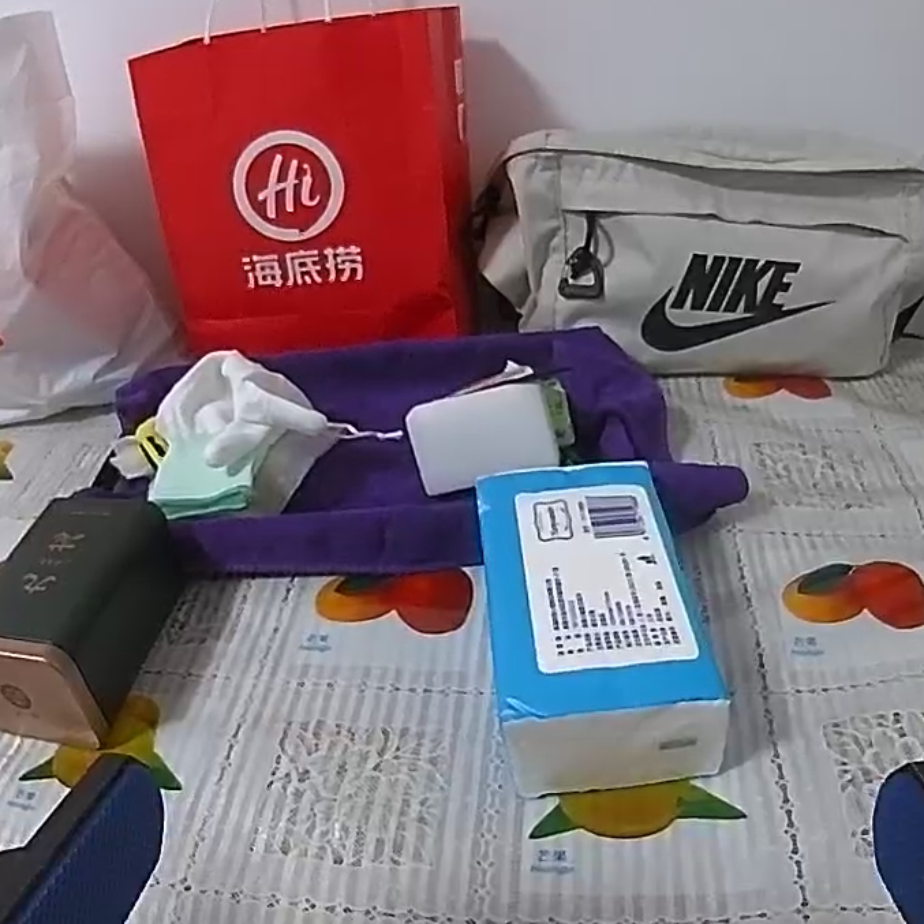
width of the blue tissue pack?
86 millimetres

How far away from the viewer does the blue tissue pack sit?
309 millimetres

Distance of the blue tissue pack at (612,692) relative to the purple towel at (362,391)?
365 millimetres

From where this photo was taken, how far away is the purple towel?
601 millimetres

